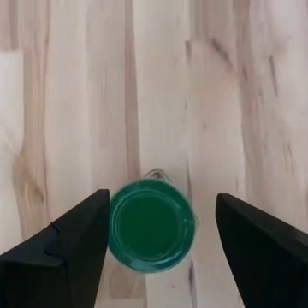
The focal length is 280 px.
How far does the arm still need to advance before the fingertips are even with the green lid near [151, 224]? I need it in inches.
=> Approx. 0.6 inches
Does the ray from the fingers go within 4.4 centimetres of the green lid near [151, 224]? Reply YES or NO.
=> YES
